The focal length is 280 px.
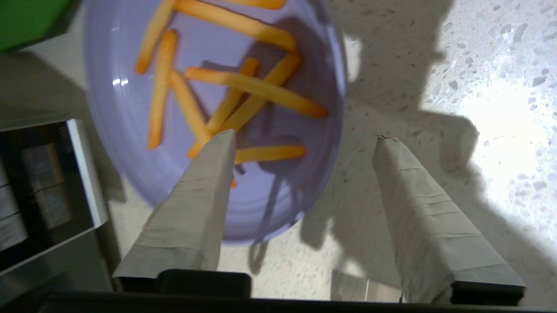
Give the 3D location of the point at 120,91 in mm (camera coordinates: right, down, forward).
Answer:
(-119, -49, 210)

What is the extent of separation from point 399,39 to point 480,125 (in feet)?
0.187

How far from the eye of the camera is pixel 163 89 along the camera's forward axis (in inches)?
7.69

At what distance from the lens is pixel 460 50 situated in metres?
0.128

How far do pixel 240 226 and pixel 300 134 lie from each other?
7.6cm

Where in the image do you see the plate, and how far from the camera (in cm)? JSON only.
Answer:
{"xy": [131, 108], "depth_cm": 21.3}

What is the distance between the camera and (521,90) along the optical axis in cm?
12.3

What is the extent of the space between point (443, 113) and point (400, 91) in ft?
0.077

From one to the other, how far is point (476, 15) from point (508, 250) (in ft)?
0.378

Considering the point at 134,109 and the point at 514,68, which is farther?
the point at 134,109

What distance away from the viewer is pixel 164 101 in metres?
0.199

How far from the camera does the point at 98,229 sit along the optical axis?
0.917 ft

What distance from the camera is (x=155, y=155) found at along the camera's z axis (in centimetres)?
22.0

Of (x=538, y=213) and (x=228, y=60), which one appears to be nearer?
(x=538, y=213)

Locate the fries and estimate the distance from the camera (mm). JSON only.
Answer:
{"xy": [256, 89], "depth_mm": 161}

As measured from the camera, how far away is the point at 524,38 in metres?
0.117

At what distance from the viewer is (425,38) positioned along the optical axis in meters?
0.132

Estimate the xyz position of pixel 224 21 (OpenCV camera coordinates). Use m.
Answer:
(-0.032, -0.081, 0.166)
